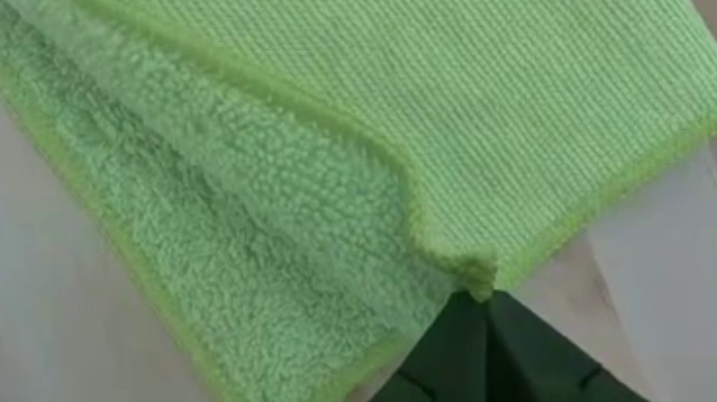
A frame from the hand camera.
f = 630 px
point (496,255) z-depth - 0.144 metres
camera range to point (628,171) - 0.151 metres
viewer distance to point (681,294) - 0.163 metres
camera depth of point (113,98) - 0.142 metres
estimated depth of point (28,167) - 0.143 metres
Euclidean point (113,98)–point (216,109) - 0.023 metres
